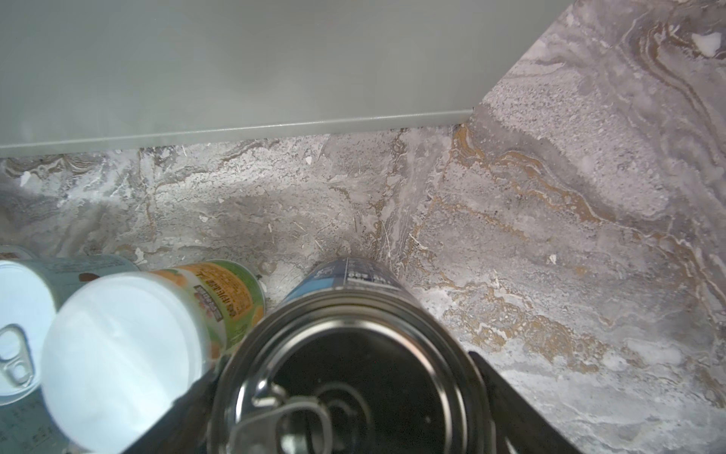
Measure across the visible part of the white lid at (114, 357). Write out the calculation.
Physical size ≈ 7.9 cm
Edges: (53, 419), (181, 291)
Size in the image = √((181 - 53)² + (419 - 291)²) = 181 px
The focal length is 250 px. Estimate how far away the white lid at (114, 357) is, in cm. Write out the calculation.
Depth = focal length · physical size / size in the image = 250 · 7.9 / 181 = 10.9 cm
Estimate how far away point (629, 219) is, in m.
0.189
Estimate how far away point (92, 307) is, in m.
0.114
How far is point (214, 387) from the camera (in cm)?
7.6
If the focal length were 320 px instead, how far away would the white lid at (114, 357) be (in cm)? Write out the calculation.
Depth = focal length · physical size / size in the image = 320 · 7.9 / 181 = 14.0 cm
